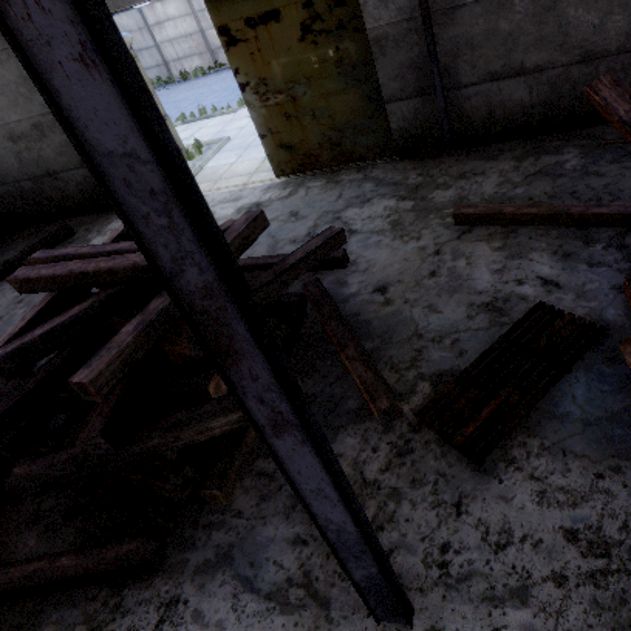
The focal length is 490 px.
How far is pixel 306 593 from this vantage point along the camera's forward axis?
13.3ft

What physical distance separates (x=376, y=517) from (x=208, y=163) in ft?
38.3

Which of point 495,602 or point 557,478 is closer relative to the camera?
point 495,602

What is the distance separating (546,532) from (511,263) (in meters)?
3.44

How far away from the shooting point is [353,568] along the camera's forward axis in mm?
3191

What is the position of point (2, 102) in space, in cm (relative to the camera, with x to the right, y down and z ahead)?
(-679, -472, 1138)

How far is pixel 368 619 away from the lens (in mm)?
3745

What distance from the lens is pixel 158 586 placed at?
15.0ft

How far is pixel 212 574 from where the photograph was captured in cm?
447

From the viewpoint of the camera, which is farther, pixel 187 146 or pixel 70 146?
pixel 187 146

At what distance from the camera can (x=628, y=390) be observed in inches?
168

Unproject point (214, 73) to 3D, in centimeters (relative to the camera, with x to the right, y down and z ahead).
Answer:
(-518, -1272, 2562)

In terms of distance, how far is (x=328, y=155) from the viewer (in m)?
10.3

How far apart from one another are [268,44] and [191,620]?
8.91m

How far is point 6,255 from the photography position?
12.4 m

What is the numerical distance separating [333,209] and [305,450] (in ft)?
23.0

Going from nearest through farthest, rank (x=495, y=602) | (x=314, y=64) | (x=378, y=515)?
(x=495, y=602), (x=378, y=515), (x=314, y=64)

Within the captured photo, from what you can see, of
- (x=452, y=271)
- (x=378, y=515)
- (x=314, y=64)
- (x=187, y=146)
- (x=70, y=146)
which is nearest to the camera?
(x=378, y=515)

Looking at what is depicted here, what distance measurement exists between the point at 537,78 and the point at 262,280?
6.22 meters

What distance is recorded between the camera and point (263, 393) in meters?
2.19

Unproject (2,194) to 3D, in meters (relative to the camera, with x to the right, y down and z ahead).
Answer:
(-7.79, -3.14, 13.29)

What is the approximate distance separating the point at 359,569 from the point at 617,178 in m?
6.58

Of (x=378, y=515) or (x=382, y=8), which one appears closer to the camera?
(x=378, y=515)
